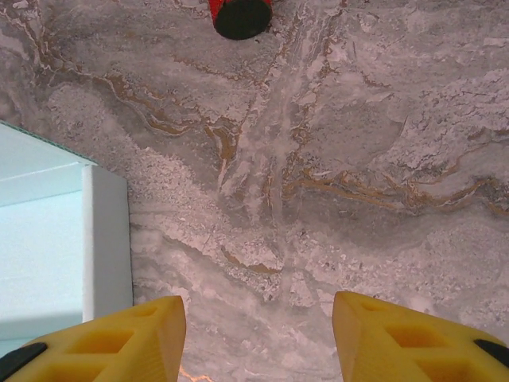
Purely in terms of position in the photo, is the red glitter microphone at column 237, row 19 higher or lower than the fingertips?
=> Higher
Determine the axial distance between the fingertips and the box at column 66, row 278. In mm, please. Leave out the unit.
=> 99
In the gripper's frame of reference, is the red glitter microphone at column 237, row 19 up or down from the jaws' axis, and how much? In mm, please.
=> up: 87
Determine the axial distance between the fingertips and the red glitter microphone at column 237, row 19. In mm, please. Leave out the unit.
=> 155
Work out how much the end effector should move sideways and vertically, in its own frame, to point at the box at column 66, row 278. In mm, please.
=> left: 132; down: 74
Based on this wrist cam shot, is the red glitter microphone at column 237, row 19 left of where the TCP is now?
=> Yes
